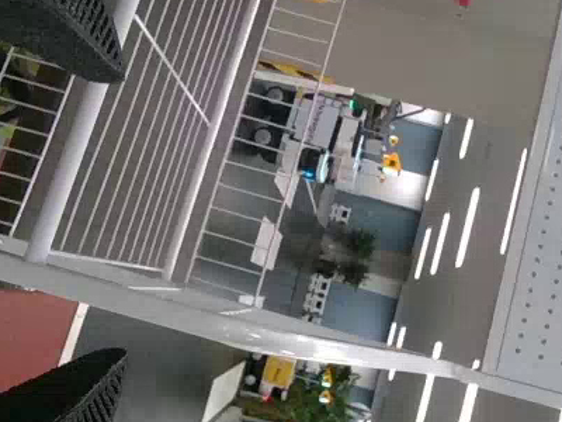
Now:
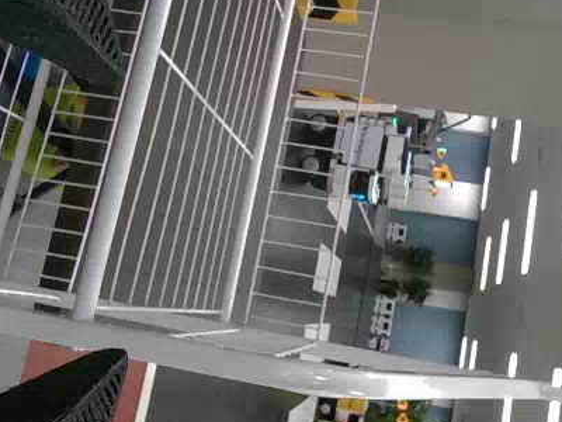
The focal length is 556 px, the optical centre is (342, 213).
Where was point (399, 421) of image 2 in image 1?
[322, 398]
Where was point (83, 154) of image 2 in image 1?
[39, 101]
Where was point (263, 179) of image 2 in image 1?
[217, 148]
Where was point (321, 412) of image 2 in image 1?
[245, 383]
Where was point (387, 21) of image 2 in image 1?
[354, 11]
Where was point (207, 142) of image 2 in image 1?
[168, 107]
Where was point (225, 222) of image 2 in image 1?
[176, 185]
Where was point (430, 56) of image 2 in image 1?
[392, 46]
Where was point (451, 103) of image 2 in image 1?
[407, 94]
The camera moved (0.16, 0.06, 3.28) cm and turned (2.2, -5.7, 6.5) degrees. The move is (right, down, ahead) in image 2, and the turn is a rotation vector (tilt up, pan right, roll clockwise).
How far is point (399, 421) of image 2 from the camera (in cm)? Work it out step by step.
In image 1: (322, 398)
Lens distortion: small
With the camera's turn undone = (322, 398) rotated by (-2.2, 5.7, -6.5) degrees = (400, 421)
Shift in x = 400 − 399 = 1 px, too small to triangulate
Depth ≈ 833.1 cm
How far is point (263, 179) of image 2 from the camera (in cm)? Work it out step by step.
In image 1: (217, 148)
Lens distortion: small
With the camera's turn undone = (217, 148) rotated by (-2.2, 5.7, -6.5) degrees = (269, 182)
Shift in x = 269 − 263 = 6 px, too small to triangulate
Depth ≈ 59.9 cm
